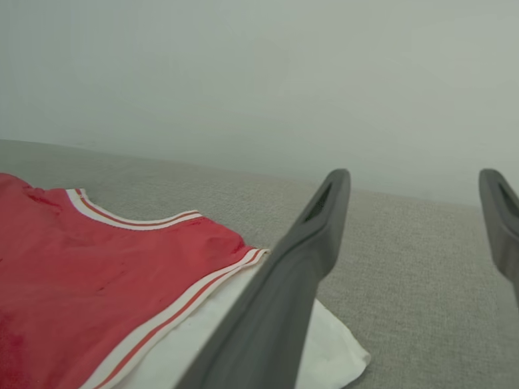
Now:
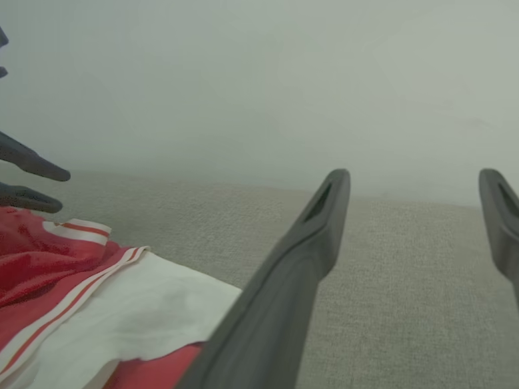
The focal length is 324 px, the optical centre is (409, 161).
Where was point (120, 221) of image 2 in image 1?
[173, 209]
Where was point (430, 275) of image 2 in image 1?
[481, 285]
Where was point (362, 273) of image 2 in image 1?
[409, 277]
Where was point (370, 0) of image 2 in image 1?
out of view
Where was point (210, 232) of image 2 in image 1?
[257, 224]
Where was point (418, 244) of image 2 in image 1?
[466, 250]
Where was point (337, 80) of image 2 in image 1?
[383, 77]
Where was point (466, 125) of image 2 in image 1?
[514, 127]
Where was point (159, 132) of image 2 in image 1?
[211, 125]
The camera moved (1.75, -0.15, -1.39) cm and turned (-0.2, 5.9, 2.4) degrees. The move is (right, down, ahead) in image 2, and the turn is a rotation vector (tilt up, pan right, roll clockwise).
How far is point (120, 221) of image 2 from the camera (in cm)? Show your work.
Same point in image 1: (173, 209)
Lens distortion: too large to triangulate
Estimated depth ≈ 31.3 cm
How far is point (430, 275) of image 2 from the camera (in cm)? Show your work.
Same point in image 1: (481, 285)
Lens distortion: small
Corrected for the turn = (481, 285) rotated by (0.2, -5.9, -2.4) degrees = (452, 279)
Shift in x = 452 - 430 = 22 px
Pixels from centre = 452 - 409 = 43 px
Depth = (focal length · move right - pixels from centre · move ahead) / shift = (324 · 1.75 - 43 · (-1.39)) / 22 = (567 - (-59.77)) / 22 = 626.77 / 22 = 28.5 cm
